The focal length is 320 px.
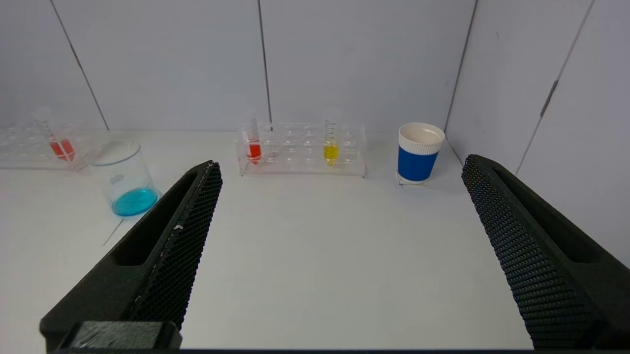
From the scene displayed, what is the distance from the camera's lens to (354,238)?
1.565ft

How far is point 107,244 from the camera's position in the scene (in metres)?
0.471

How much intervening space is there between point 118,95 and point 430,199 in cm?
69.5

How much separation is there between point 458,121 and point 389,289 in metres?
0.412

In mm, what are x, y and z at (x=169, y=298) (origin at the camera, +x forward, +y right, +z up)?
(81, -38, -30)

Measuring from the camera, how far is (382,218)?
51.0 centimetres

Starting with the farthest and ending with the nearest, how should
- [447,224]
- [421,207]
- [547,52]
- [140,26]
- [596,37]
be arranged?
[140,26] > [421,207] > [447,224] > [547,52] > [596,37]

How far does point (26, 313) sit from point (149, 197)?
0.208 metres

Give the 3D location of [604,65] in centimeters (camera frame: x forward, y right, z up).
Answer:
(30.8, 27.8, 11.2)

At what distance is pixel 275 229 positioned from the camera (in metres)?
0.492

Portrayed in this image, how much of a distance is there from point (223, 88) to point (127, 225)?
0.345m

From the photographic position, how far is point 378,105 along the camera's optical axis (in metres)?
0.702

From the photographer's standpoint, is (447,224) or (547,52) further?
(447,224)

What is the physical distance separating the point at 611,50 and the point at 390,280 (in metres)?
0.333

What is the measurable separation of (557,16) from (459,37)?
257mm

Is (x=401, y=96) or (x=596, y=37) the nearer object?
(x=596, y=37)

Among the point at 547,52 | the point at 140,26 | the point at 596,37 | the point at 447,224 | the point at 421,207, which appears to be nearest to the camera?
the point at 596,37

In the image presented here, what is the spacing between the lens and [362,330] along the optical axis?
363 millimetres

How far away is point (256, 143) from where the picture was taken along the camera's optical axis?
584mm

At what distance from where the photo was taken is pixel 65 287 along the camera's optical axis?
0.411 meters

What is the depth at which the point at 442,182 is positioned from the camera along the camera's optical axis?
0.585 metres

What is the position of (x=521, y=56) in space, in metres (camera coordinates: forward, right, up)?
(0.442, 0.284, 0.174)

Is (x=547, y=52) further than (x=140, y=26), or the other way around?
(x=140, y=26)
